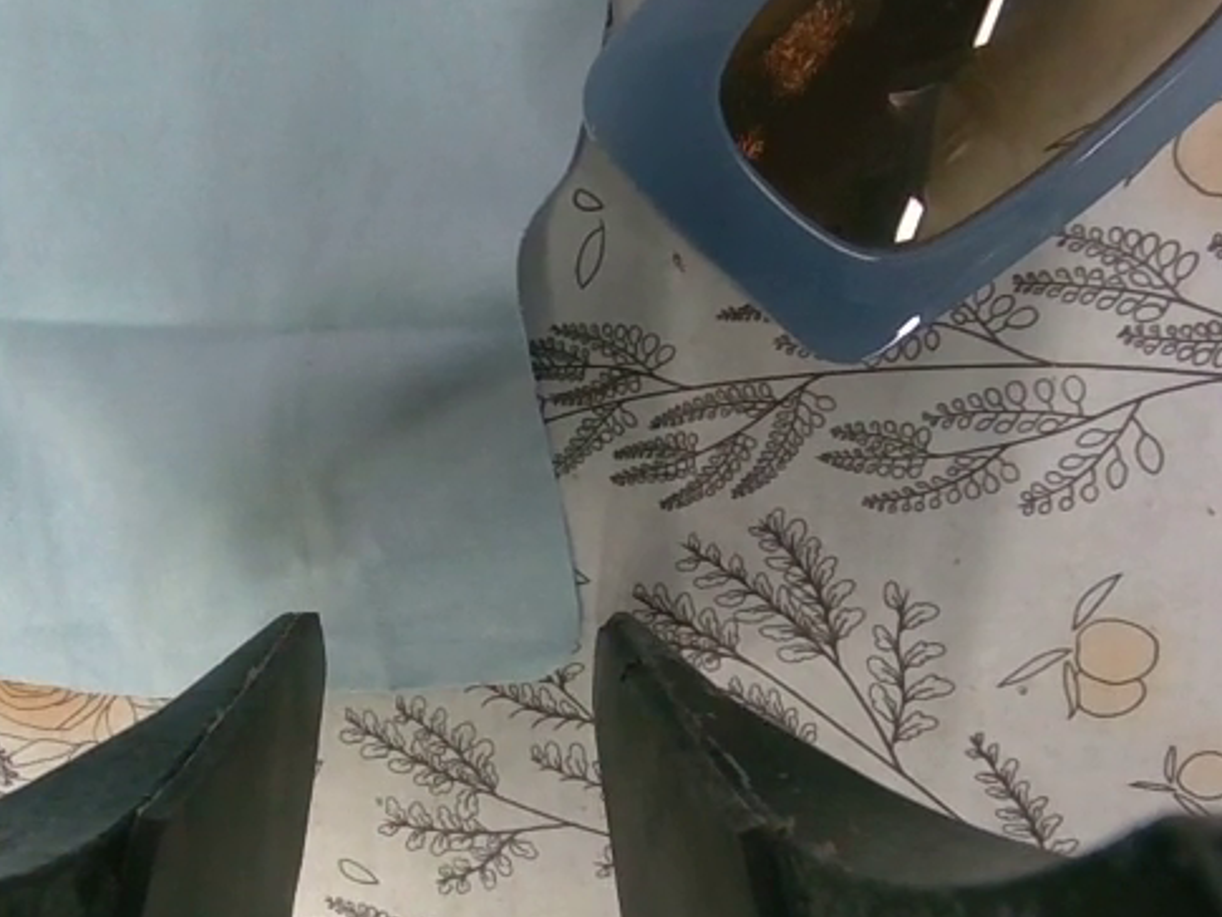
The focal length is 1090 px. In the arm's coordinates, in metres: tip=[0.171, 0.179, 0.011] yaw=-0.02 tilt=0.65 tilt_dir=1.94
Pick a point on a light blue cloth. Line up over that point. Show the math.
Light blue cloth: pixel (149, 129)
Going straight down, the gripper lands at: (473, 616)
Error right in the picture: about -0.045 m
Error up in the picture: about 0.068 m
Picture right, in the arm's axes = (cos(yaw), sin(yaw)) = (cos(-0.02), sin(-0.02)) = (1.000, -0.020)
Picture up, in the arm's axes = (-sin(yaw), cos(yaw)) = (0.020, 1.000)
Move = error right * picture right + error up * picture up = -0.045 * (1.000, -0.020) + 0.068 * (0.020, 1.000) = (-0.044, 0.069) m
New position = tip + move = (0.171, 0.179) + (-0.044, 0.069) = (0.127, 0.248) m
Distance to move = sqrt((-0.044)^2 + 0.069^2) = 0.082 m
Lined up before moving (within 0.02 m)? 0.082 >= 0.02, so no
